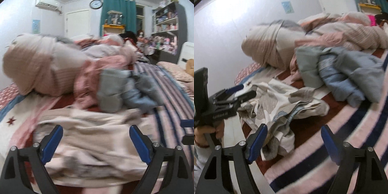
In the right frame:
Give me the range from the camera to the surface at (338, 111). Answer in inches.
8.8 in
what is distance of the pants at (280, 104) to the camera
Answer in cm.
23.4 cm
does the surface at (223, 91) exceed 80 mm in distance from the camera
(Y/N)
Y
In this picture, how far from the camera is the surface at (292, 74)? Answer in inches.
15.2 in
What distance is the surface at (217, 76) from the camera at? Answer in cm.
151.9 cm
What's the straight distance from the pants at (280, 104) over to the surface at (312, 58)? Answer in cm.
15.8 cm
